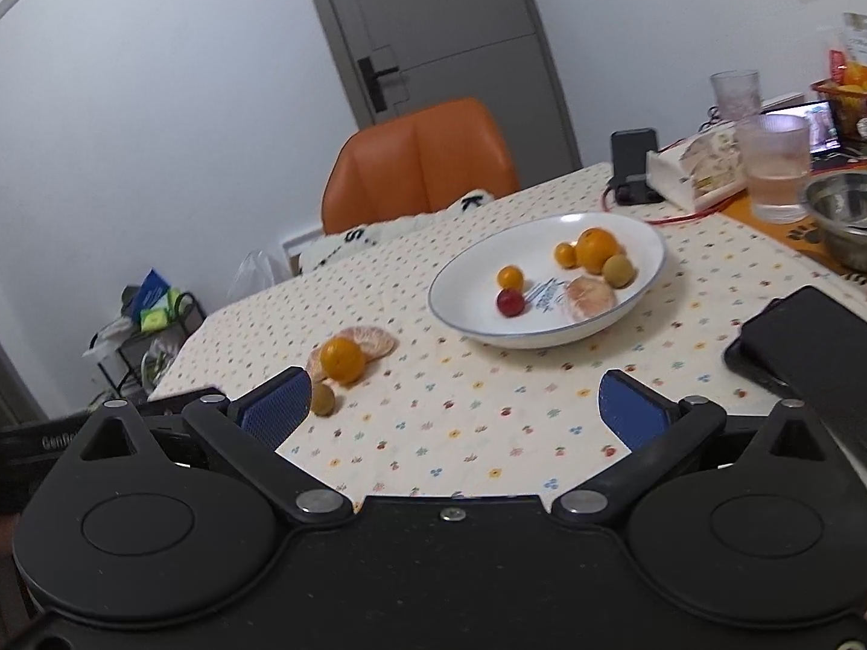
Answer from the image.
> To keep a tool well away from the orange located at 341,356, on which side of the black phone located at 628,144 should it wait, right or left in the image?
right
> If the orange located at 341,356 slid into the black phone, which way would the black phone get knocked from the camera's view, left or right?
right
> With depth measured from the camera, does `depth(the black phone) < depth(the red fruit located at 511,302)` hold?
no
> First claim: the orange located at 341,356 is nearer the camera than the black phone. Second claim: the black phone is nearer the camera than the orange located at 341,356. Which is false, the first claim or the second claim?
the second claim
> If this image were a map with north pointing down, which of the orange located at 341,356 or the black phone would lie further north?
the orange
